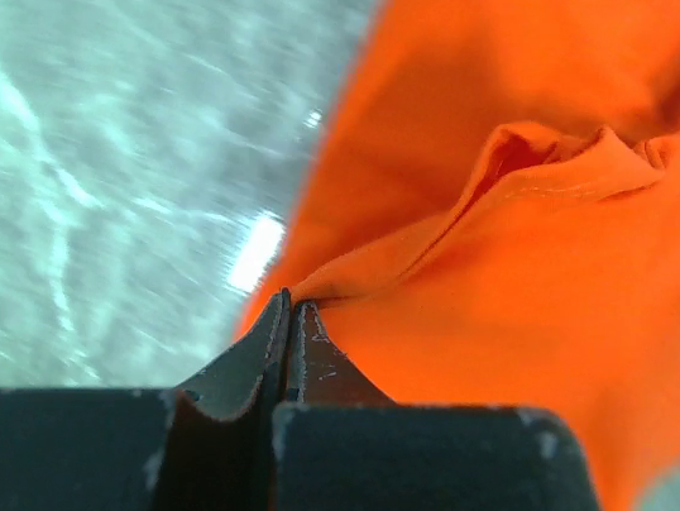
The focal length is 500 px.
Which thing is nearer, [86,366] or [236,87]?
[236,87]

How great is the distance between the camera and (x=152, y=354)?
232 mm

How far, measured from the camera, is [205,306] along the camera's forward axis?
0.225 meters

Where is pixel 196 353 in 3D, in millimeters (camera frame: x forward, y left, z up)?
(232, 68, -46)

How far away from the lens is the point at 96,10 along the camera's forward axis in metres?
0.187

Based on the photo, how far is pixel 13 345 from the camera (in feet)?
0.762

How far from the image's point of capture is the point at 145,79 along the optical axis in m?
0.195

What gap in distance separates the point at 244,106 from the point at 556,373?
0.177m

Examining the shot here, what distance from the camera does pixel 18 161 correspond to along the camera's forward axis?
205mm

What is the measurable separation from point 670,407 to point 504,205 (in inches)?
4.77

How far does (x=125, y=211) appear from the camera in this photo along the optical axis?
0.694 ft

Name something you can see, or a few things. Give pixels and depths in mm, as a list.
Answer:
- orange cloth [444, 258]: 212 mm

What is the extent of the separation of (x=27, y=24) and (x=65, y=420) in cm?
21.6

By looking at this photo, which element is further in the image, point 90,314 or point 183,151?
point 90,314

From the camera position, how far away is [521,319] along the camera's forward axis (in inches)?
8.54

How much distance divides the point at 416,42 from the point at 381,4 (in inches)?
0.77

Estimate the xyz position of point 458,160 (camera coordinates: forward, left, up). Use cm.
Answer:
(20.1, -4.7, 3.9)

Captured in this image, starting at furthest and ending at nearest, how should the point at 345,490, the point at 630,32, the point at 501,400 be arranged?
the point at 501,400, the point at 630,32, the point at 345,490
